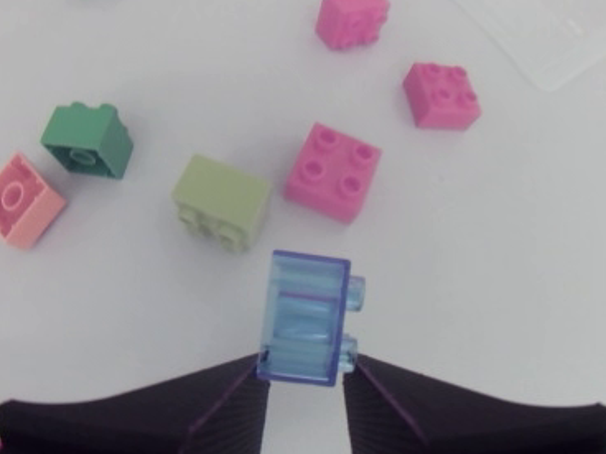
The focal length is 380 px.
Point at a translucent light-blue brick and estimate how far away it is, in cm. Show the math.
Position in the image: (310, 349)
Endpoints: (304, 382), (320, 257)
Apparent span = √((320 − 304)² + (382 − 257)²) = 126 px
True span ≈ 3.3 cm
Distance from the camera = focal length × true span ÷ apparent span = 380 × 3.3 ÷ 126 = 10.0 cm
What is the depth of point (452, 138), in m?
0.183
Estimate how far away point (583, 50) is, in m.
0.236
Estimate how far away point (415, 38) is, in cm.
19.7
